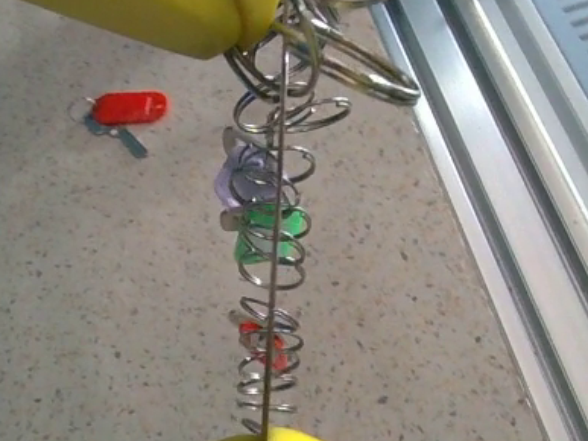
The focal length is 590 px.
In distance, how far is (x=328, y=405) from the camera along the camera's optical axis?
282mm

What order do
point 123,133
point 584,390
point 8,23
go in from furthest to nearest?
point 8,23, point 123,133, point 584,390

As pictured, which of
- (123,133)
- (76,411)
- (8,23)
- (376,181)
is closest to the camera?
(76,411)

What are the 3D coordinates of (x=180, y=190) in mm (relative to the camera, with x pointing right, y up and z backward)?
(-66, 17, -339)

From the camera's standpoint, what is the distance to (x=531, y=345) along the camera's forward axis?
11.16 inches

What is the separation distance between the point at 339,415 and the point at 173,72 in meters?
0.230

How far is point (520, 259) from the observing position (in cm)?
30.0

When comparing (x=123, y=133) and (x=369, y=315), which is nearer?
(x=369, y=315)

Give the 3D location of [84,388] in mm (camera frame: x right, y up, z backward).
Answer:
(-110, -88, -299)

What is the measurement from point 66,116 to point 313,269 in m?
0.190

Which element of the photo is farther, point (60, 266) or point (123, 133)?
point (123, 133)

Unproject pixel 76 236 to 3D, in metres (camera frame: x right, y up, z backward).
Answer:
(-0.126, -0.009, -0.335)

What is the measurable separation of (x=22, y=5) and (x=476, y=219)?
0.342 meters

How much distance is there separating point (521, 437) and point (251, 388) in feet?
0.413

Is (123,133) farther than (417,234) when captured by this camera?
Yes

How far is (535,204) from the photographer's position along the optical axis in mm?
311

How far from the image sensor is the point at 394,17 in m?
0.369

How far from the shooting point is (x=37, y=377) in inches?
11.95

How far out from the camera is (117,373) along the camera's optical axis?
300 mm

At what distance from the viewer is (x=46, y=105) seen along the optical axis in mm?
375

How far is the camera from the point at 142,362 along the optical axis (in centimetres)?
30.1

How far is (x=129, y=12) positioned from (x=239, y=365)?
0.773 feet

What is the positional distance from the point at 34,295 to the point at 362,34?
0.811 ft
